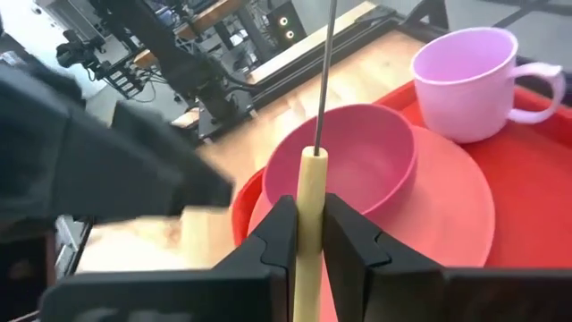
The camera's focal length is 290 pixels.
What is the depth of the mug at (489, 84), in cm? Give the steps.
Actual span: about 10.2 cm
Endpoints: (474, 28), (502, 128)
Apparent span = sqrt((502 - 474)^2 + (128 - 28)^2) = 104 px
Distance from the camera = focal length * actual span / apparent span = 290 * 10.2 / 104 = 28.4 cm
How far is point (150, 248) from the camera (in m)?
0.450
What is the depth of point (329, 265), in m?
0.096
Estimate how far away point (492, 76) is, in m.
0.243
